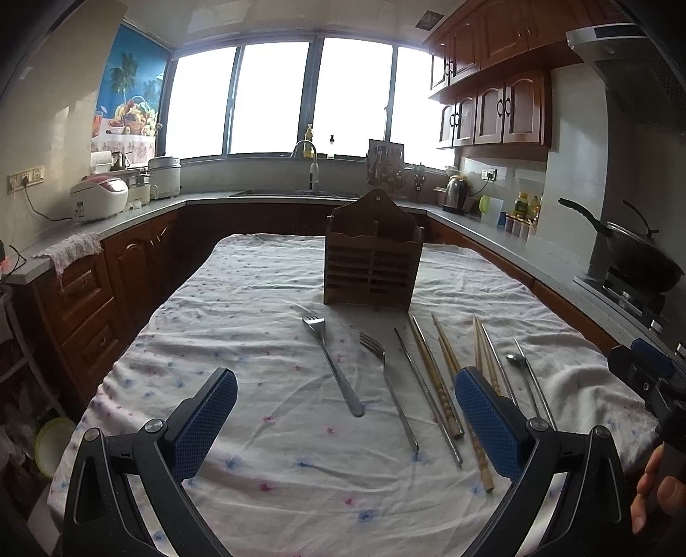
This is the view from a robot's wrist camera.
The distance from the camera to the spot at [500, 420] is 0.07 m.
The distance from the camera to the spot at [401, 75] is 1.58 m.
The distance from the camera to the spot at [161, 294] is 1.25 m.
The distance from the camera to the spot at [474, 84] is 1.17 m.
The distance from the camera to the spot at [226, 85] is 1.37 m.
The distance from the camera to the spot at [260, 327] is 0.39 m.
